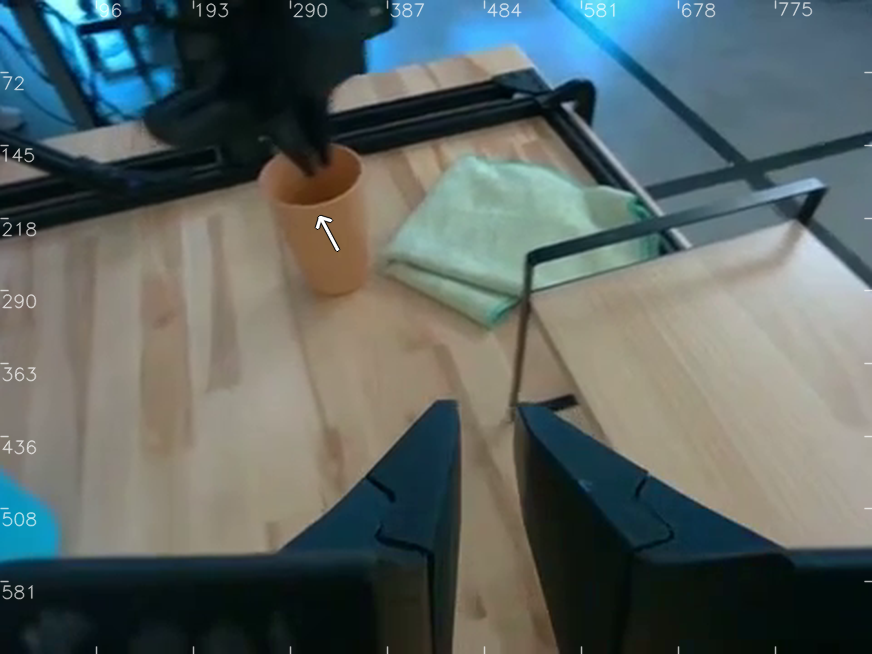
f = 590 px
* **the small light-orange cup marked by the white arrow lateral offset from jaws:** left by 0.111 m
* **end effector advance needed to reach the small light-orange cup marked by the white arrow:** 0.385 m
